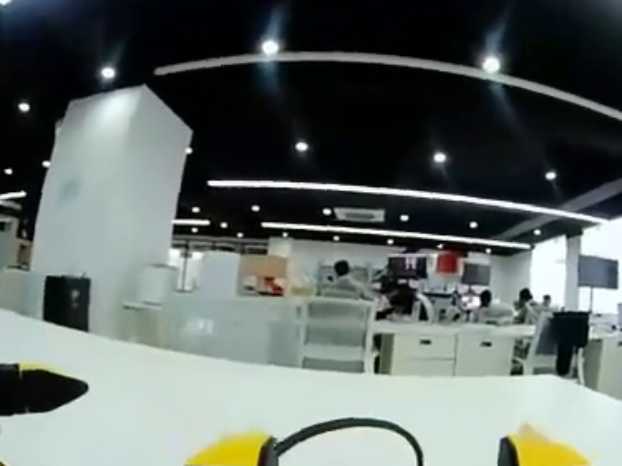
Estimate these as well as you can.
Answer this for the image: the surface at (611, 27) closer to the camera than the surface at (571, 294)? (Y/N)
Answer:
Y
What is the true 3D distance from the surface at (289, 241) to the surface at (403, 274), in feet?
Answer:
About 5.7 feet
Which lies at the greater depth: the surface at (201, 282) or the surface at (289, 241)?
Answer:
The surface at (289, 241)
